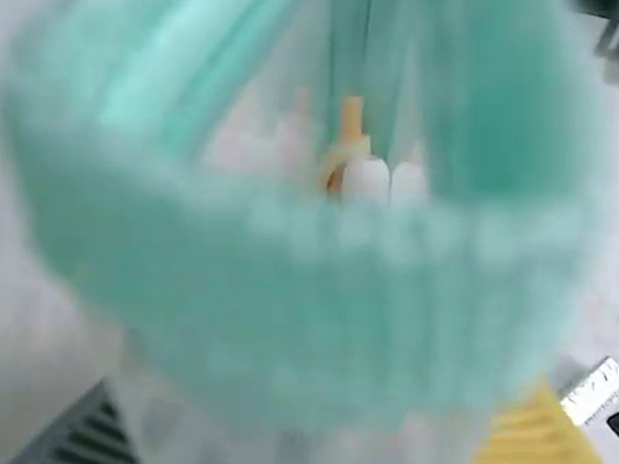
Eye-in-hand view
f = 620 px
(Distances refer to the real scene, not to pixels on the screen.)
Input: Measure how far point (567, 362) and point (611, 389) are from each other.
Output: 2.0 centimeters
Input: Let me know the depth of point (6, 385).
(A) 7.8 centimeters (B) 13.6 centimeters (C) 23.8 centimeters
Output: (C)
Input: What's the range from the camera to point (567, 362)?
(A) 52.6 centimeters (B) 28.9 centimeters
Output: (B)
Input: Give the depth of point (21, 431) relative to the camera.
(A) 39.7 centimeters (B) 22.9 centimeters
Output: (B)
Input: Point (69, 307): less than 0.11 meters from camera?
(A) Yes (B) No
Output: (B)
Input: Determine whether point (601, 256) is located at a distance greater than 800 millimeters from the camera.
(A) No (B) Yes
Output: (A)
